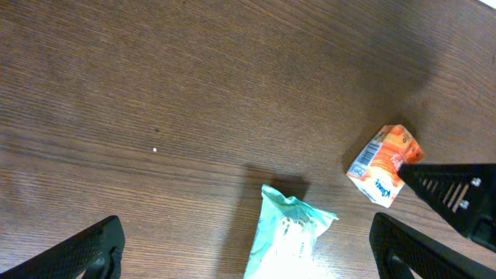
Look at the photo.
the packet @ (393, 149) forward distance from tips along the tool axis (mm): 158
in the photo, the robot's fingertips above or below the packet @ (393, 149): below
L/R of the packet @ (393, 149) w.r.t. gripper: right
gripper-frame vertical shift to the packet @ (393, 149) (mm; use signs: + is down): 51
